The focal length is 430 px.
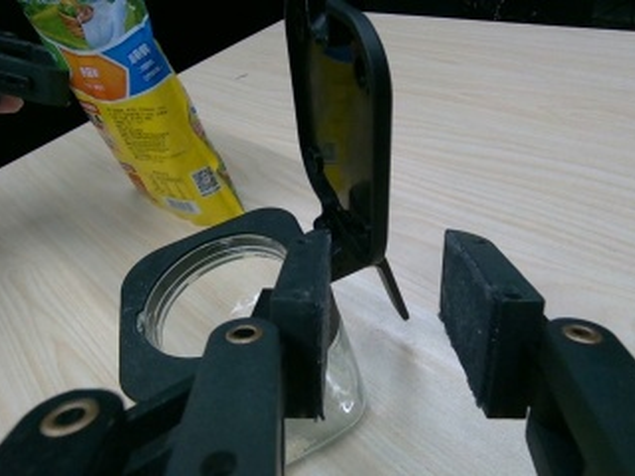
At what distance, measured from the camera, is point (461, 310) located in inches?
3.51

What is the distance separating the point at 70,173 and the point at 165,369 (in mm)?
384

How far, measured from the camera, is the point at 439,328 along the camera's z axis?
0.216 m

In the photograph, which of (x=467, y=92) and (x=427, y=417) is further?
(x=467, y=92)

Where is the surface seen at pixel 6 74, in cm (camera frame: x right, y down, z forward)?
(-20.1, -10.7, 29.5)

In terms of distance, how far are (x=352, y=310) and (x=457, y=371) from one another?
2.57 inches

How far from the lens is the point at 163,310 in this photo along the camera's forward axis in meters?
0.174

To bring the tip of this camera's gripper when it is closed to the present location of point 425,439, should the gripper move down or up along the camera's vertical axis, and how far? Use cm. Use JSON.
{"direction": "down", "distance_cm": 7.9}

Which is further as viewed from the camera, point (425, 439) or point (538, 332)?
point (425, 439)

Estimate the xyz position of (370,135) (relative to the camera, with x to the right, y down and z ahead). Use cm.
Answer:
(1.0, -2.0, 8.4)

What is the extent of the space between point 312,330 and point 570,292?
0.192m

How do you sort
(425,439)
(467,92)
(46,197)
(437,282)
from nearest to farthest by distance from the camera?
1. (425,439)
2. (437,282)
3. (467,92)
4. (46,197)

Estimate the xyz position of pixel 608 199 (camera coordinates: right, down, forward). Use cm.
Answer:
(17.9, -2.4, 25.1)

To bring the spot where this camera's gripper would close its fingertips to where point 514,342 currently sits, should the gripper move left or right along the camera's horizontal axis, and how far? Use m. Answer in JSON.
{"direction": "right", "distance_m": 0.017}

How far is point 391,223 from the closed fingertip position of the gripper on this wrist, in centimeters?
17.4

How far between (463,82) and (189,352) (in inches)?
13.15

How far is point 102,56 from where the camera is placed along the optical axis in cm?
25.2

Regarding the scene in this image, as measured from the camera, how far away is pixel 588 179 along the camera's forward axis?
0.877 ft

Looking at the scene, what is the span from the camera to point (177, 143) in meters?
0.278

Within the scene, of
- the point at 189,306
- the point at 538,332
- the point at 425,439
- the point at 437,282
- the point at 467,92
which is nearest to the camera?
the point at 538,332

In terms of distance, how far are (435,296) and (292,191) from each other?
148 mm

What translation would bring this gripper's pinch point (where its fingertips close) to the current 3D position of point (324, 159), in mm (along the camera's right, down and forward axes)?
(-15, -34, 43)

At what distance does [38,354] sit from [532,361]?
293 mm

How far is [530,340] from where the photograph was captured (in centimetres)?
7.2

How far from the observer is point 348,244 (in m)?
0.141

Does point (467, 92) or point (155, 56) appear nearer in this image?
point (155, 56)

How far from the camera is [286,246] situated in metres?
0.168
